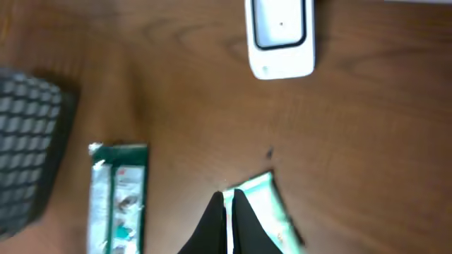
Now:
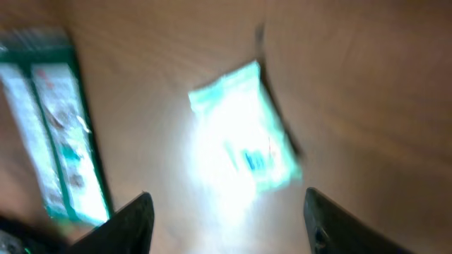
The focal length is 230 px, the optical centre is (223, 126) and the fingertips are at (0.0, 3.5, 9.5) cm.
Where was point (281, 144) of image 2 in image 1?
[287, 233]
